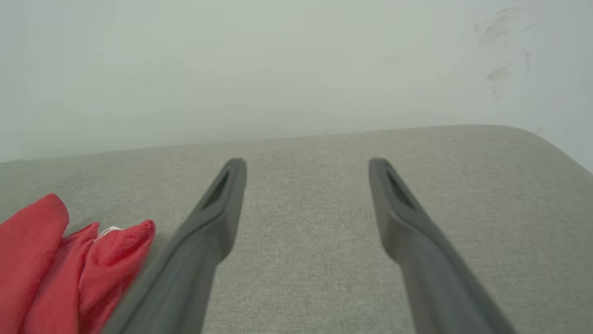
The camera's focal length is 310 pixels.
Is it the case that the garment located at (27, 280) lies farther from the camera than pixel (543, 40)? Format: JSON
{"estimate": false}
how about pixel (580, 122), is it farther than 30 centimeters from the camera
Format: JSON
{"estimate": true}
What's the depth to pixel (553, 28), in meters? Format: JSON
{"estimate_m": 0.535}
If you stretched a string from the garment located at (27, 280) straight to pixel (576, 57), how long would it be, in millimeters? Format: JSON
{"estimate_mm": 882}
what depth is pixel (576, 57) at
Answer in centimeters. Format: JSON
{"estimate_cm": 56.0}
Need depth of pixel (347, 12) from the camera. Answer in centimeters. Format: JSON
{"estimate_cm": 54.5}
